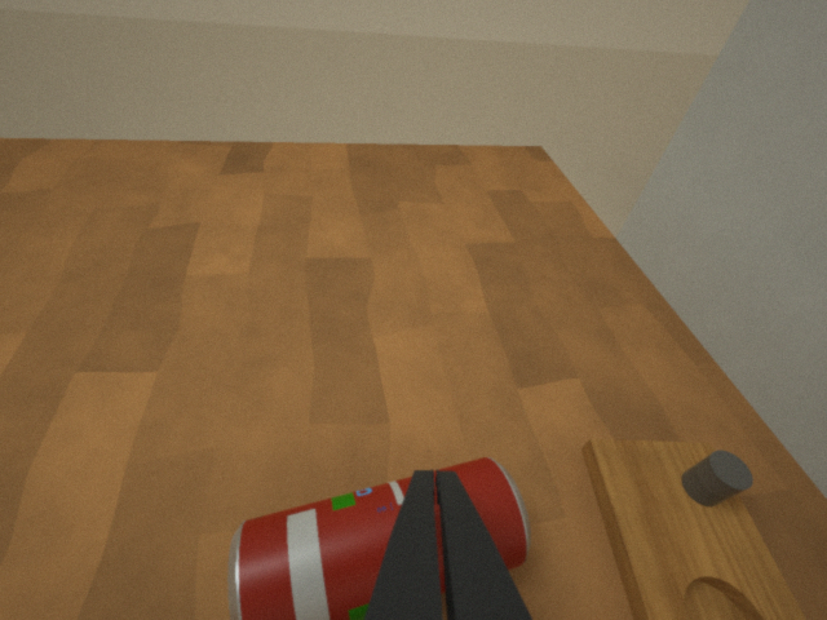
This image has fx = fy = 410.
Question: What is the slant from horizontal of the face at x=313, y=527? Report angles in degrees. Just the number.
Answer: 21

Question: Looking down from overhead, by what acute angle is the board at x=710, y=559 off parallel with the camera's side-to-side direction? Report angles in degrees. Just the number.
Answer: 89

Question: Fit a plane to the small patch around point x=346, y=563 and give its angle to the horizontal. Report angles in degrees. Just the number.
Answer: 19

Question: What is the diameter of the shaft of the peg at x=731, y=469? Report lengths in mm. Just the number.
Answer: 22

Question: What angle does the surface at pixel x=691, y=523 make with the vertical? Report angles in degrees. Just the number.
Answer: 90

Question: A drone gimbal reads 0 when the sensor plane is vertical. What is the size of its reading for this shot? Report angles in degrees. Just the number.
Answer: 47

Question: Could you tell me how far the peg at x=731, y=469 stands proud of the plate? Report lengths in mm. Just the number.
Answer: 28

